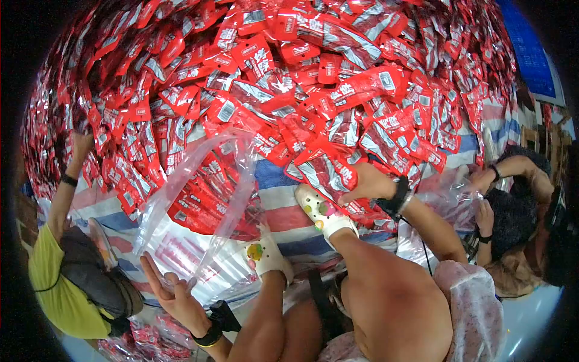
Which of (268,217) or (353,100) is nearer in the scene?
(353,100)

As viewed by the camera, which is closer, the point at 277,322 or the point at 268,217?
the point at 277,322

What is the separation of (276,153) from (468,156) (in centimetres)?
86.8

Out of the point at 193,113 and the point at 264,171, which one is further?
the point at 264,171

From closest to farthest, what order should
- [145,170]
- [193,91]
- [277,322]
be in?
[277,322]
[193,91]
[145,170]

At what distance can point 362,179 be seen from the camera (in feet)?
1.115

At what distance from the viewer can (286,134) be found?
0.416 m

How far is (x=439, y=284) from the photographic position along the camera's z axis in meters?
0.170

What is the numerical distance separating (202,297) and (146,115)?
2.167 ft

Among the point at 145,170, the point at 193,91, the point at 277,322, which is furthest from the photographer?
the point at 145,170

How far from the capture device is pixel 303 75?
1.258 ft

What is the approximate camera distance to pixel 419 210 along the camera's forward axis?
282 mm

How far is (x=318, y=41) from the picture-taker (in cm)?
29.7

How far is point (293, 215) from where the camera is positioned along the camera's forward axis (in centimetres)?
52.5

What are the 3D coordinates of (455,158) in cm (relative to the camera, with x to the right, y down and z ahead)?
(66.2, -12.0, 57.0)

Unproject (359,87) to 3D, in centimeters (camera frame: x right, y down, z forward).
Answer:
(14.0, -22.9, 36.7)

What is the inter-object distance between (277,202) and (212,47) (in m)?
0.438

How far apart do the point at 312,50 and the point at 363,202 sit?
1.163 ft

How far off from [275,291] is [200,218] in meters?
0.245

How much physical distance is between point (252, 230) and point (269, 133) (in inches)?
9.02

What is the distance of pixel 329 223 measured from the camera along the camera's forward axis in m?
0.449

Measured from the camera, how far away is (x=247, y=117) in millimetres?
391

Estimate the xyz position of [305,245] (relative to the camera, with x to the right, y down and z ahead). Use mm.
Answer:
(22, 182, 562)
